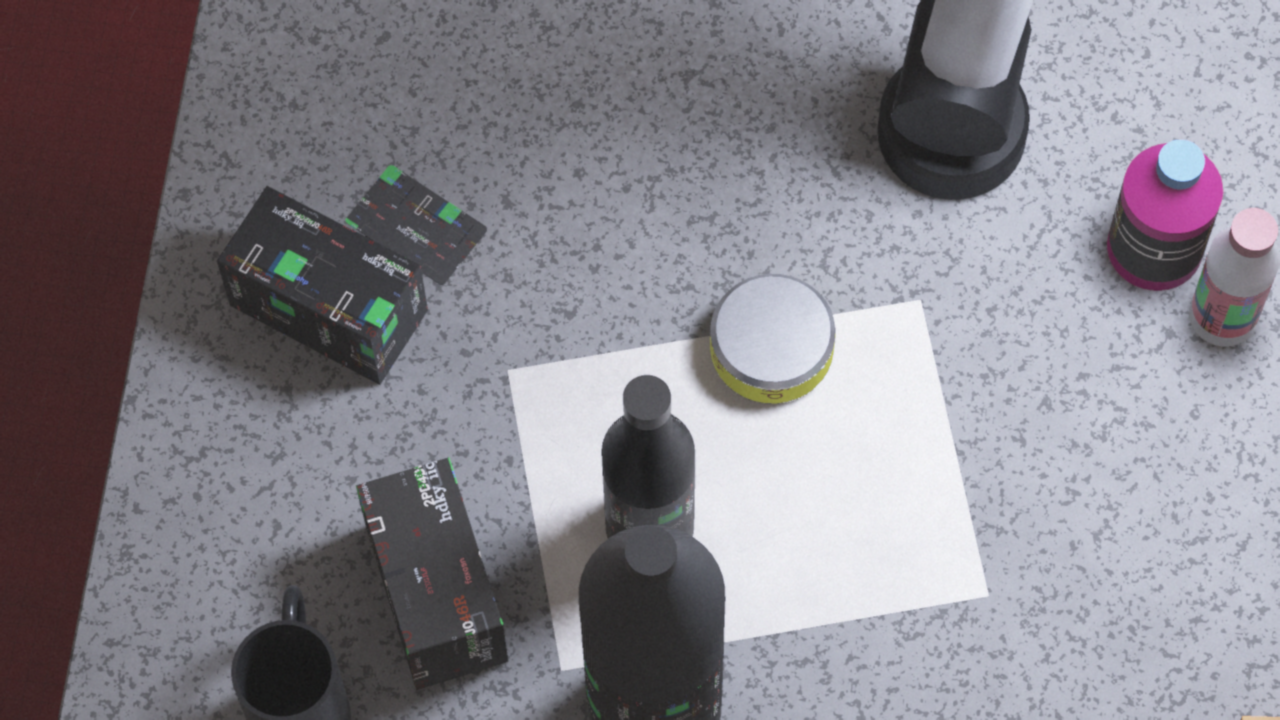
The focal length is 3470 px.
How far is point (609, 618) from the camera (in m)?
2.04
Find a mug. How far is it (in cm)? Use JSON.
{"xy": [289, 670], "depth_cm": 228.5}
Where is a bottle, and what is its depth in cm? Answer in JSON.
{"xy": [1236, 279], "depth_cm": 228.2}
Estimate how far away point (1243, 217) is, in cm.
225.8
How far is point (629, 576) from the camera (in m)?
2.01
